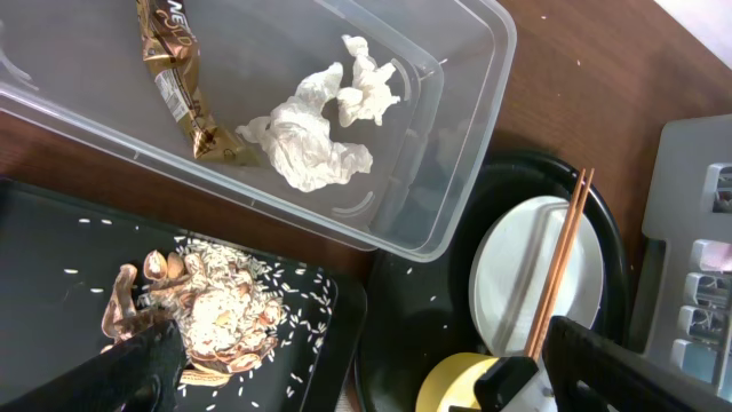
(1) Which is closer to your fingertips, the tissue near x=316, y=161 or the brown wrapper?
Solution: The tissue.
